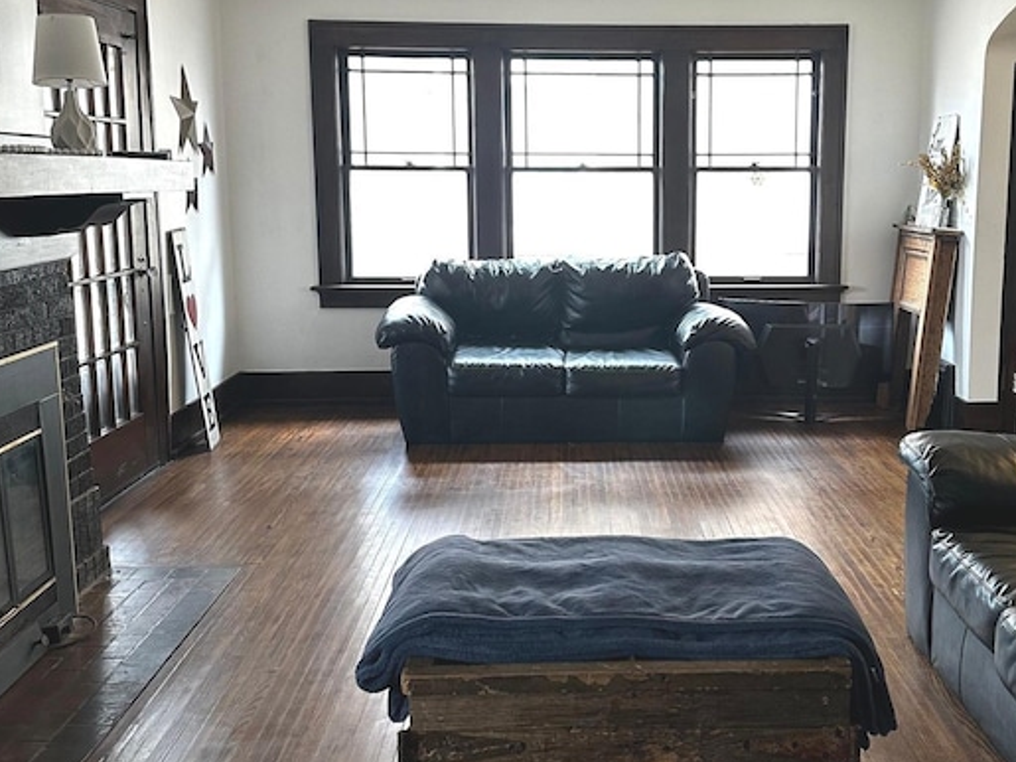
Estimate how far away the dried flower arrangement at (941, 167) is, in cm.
620.3
